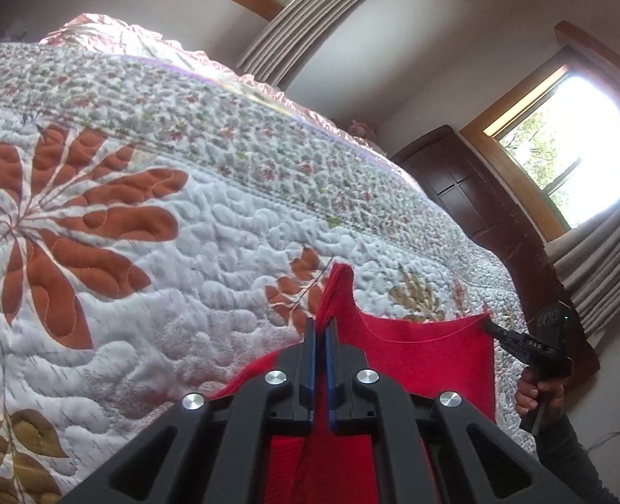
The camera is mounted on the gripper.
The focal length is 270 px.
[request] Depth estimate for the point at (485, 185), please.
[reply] 130.8 cm
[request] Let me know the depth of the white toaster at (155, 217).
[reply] no white toaster in this image
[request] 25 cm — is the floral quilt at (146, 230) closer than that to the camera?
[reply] yes
